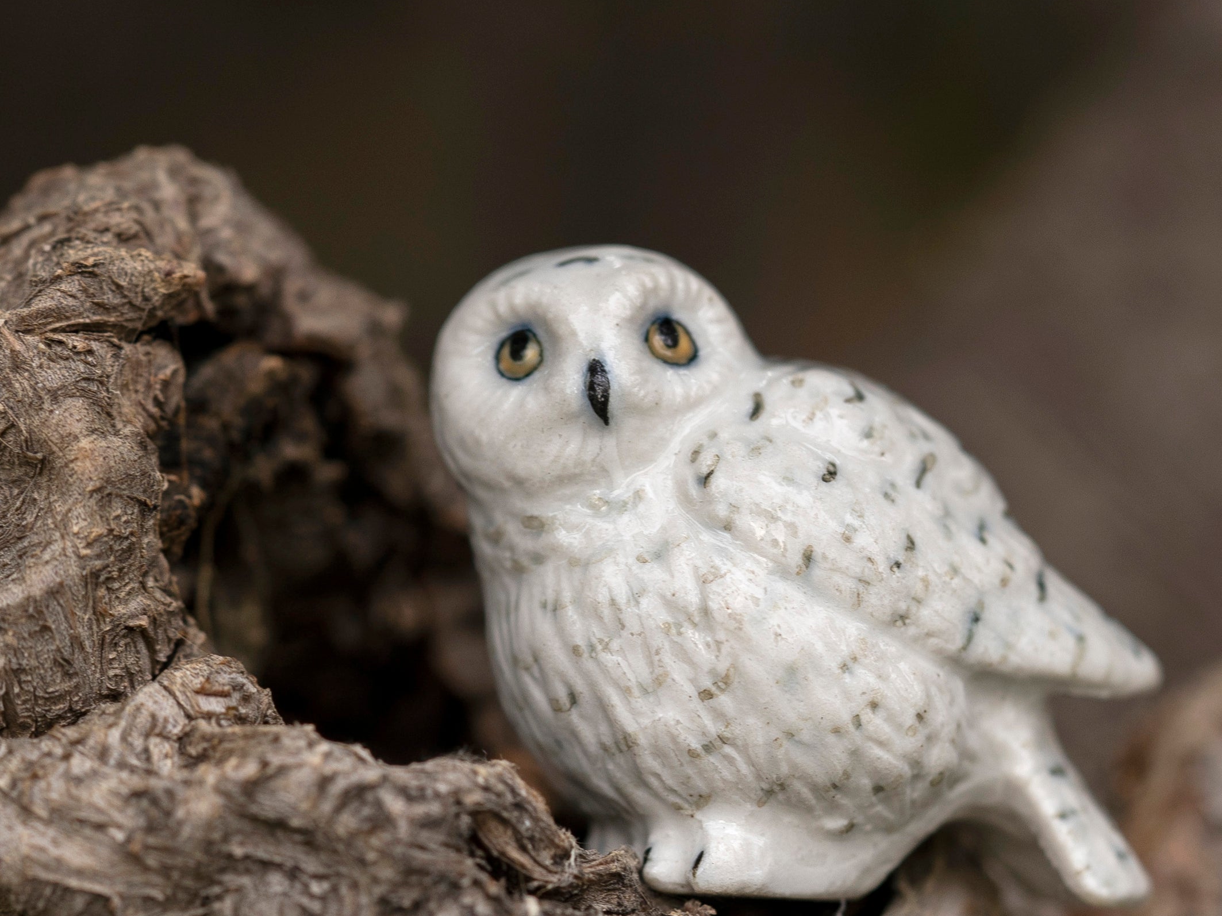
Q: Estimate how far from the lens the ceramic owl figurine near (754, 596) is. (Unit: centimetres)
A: 10
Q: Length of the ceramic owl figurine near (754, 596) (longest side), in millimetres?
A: 45
